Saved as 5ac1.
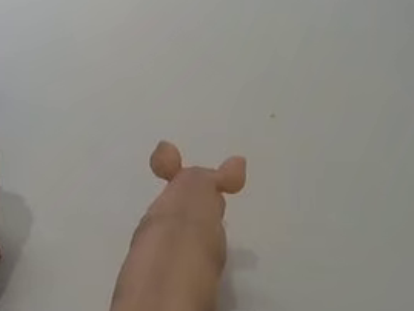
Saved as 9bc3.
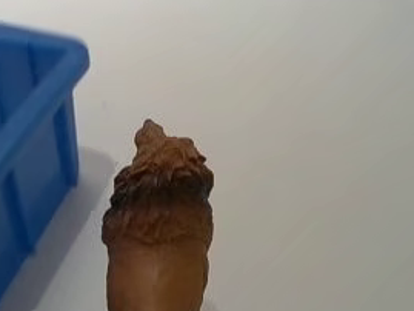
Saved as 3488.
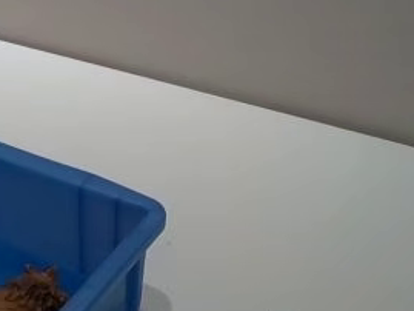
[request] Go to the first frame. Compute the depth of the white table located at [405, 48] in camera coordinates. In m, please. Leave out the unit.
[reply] 0.325
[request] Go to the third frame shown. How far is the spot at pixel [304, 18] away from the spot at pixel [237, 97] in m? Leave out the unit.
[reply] 0.099
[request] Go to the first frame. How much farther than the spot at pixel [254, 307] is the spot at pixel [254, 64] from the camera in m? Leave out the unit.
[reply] 0.103
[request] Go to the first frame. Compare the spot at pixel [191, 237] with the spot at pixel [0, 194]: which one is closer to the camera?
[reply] spot at pixel [191, 237]
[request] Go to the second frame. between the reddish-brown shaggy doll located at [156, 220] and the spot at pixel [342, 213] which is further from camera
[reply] spot at pixel [342, 213]
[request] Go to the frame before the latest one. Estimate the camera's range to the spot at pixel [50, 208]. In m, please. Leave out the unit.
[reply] 0.281
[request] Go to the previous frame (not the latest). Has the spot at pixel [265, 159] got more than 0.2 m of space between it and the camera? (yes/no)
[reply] yes
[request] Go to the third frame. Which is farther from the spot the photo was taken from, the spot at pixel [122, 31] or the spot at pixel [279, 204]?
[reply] spot at pixel [122, 31]
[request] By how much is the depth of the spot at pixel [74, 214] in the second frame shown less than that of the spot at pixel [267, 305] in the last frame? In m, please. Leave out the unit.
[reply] 0.082
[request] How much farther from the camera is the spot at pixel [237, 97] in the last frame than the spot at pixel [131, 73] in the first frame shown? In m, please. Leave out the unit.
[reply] 0.295
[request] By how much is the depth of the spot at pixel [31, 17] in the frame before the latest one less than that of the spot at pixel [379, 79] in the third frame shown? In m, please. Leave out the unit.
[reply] 0.104
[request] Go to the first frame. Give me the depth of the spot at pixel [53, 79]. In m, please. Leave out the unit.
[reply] 0.298
